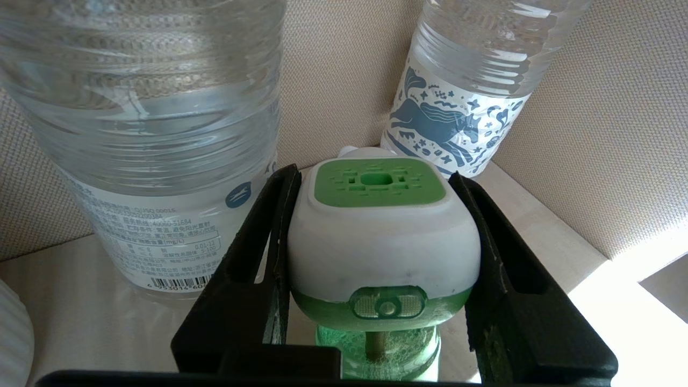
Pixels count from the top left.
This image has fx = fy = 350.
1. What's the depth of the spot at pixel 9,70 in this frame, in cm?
7.4 cm from the camera.
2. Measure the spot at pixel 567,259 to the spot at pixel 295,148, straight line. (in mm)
The distance is about 177 mm.
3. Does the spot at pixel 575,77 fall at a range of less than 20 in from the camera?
Yes.
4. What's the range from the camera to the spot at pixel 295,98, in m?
0.188 m from the camera.
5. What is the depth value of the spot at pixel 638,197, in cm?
Somewhere near 19.1 cm.
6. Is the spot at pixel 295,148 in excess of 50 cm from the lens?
No.
